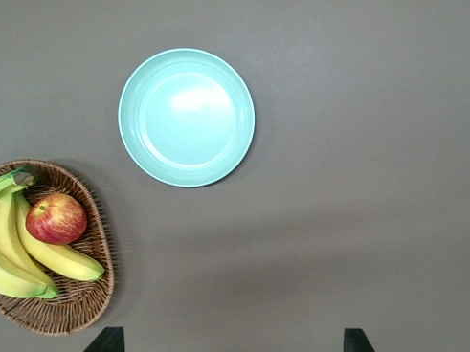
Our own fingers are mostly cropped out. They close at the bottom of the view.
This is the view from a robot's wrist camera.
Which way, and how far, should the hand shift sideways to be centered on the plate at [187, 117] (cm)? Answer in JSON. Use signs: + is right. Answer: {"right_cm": -9.7}
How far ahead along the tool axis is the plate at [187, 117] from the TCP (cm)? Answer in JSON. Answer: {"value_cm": 40.3}
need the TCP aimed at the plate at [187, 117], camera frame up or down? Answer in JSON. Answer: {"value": "up"}
